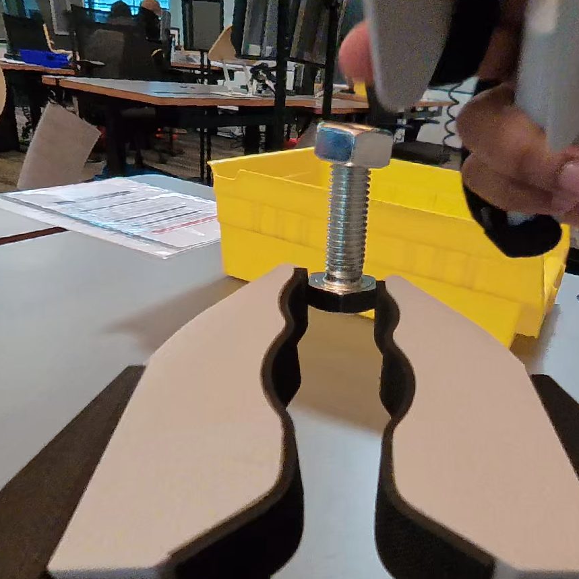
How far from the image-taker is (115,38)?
345.1 centimetres

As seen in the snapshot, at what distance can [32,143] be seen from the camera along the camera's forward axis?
2602mm

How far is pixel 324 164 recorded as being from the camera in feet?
2.08

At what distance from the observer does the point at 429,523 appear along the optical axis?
6.5 cm

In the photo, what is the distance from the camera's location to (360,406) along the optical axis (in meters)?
0.33

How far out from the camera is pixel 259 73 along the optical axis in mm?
3089

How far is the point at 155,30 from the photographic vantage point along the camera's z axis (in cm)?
399.0

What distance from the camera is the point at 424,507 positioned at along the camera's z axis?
0.07 meters
